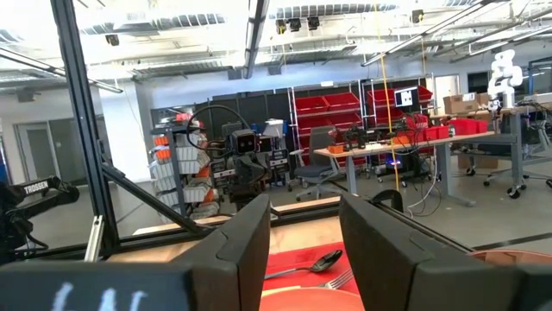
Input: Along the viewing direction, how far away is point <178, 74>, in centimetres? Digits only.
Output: 513.4
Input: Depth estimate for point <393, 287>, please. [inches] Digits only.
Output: 2.6
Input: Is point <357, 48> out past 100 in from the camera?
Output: yep
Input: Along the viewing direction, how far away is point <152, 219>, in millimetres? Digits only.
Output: 3758
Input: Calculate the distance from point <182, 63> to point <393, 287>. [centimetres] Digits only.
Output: 535.1
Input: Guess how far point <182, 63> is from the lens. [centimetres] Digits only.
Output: 486.1
